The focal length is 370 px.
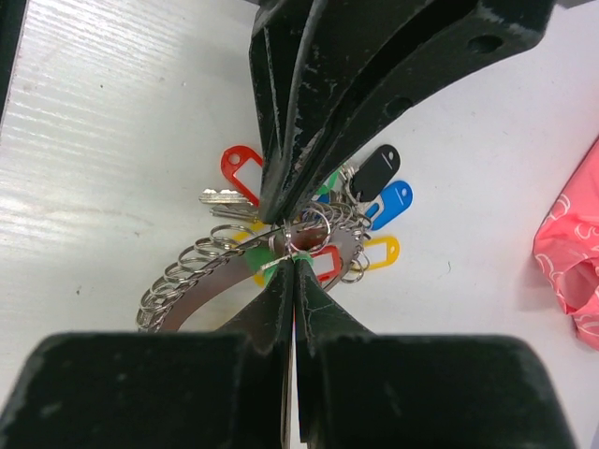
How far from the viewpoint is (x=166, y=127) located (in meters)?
0.187

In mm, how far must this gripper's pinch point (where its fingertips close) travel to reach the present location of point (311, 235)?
29

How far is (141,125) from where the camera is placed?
181 mm

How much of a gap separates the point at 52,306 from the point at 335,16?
0.184m

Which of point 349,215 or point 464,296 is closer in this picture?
point 349,215

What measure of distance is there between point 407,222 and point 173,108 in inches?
7.04

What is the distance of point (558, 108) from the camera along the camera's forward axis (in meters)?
0.330

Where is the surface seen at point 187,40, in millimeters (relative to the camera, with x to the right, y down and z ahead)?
(-57, -94, 183)

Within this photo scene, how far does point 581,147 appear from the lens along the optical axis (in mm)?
359

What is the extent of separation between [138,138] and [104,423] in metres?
0.176

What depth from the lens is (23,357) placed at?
177 mm

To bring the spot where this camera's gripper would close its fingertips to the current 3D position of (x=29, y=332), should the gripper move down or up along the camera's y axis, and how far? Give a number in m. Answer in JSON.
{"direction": "down", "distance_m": 0.035}

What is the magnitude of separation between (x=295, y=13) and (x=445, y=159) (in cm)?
20.5

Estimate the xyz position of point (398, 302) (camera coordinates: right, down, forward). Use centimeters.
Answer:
(7.7, 6.0, 28.4)

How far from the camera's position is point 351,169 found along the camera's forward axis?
0.237m

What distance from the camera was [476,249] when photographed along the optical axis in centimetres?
31.5

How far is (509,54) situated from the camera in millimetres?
86

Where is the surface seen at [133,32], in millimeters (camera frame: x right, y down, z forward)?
(-79, -92, 172)

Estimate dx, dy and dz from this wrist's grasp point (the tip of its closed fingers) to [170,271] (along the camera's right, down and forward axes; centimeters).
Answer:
(-5.9, 0.5, 2.2)

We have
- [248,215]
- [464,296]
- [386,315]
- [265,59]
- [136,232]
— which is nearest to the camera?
[265,59]

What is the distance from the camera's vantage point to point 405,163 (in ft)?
0.859

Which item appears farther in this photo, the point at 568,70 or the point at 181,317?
the point at 568,70

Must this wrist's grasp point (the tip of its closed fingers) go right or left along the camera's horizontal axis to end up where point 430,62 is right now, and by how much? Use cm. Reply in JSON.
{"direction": "right", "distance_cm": 3.5}

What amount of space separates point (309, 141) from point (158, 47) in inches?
4.27

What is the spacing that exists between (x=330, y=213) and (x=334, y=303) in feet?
0.291

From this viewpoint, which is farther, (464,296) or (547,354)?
(547,354)

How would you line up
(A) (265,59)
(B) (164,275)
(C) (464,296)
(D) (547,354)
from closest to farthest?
(A) (265,59), (B) (164,275), (C) (464,296), (D) (547,354)
